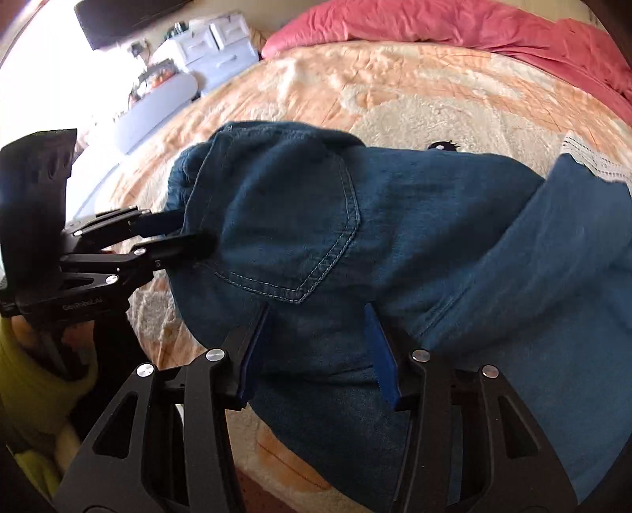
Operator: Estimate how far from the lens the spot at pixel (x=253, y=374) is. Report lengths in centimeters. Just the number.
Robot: 7.6
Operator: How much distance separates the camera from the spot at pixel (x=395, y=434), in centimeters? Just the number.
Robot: 7.5
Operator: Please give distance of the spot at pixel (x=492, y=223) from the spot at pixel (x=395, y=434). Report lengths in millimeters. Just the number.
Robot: 106
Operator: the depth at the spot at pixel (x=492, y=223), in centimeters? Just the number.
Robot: 9.5
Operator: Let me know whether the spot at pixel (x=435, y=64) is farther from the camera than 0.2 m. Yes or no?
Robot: Yes
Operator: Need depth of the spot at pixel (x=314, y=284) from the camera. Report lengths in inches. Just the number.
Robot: 4.5
